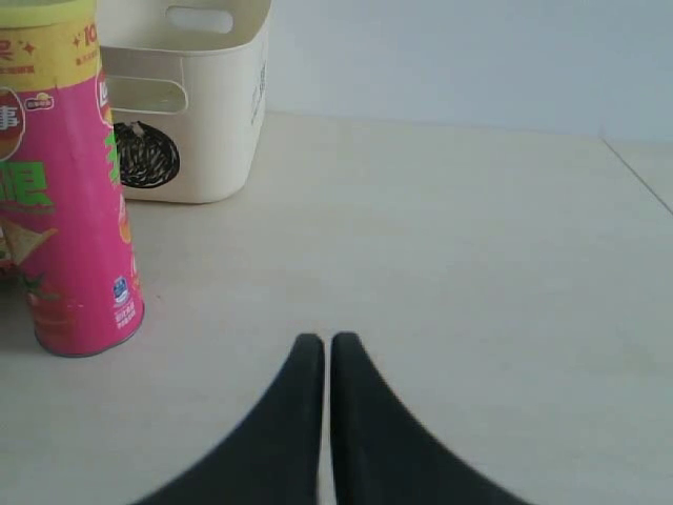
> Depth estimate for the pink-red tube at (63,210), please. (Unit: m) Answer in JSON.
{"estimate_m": 0.266}
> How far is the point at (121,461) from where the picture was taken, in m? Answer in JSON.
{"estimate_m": 0.278}
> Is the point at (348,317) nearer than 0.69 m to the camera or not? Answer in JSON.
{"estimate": true}
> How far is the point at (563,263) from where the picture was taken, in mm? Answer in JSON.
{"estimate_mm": 447}
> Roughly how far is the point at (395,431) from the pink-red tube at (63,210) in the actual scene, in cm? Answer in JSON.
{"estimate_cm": 24.3}
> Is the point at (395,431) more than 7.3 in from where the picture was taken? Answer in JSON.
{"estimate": false}
